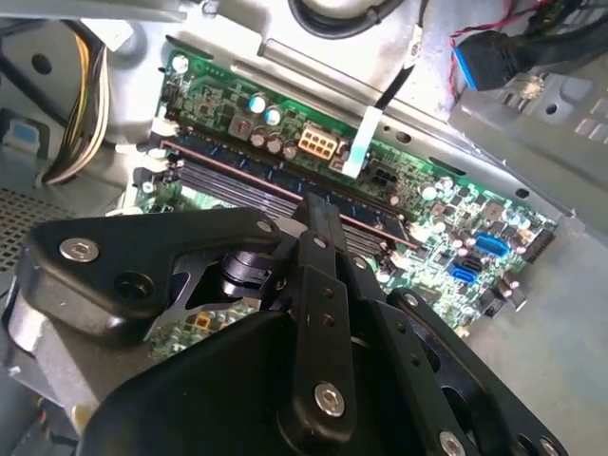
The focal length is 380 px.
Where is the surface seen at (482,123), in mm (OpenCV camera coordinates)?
(84, -49, 175)

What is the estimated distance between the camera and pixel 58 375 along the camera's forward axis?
0.06 m

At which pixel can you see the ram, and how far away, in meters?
(257, 175), 0.186 meters

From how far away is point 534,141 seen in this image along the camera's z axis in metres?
0.14

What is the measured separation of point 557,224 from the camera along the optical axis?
0.23 metres

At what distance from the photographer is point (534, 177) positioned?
13.0cm

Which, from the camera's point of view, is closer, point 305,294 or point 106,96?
point 305,294

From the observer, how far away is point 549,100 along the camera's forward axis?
0.443 feet

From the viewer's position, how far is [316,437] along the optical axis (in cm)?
5.7

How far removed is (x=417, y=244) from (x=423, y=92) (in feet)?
0.28

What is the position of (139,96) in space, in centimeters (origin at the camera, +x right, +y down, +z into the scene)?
(-9.0, -7.2, 20.6)

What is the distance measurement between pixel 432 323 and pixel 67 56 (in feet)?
0.71

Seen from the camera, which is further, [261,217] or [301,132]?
[301,132]

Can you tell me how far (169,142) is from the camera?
0.18m

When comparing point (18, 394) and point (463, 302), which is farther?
point (463, 302)

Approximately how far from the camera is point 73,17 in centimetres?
9.3

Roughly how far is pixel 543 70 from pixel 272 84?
0.407ft

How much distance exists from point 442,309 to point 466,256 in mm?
46
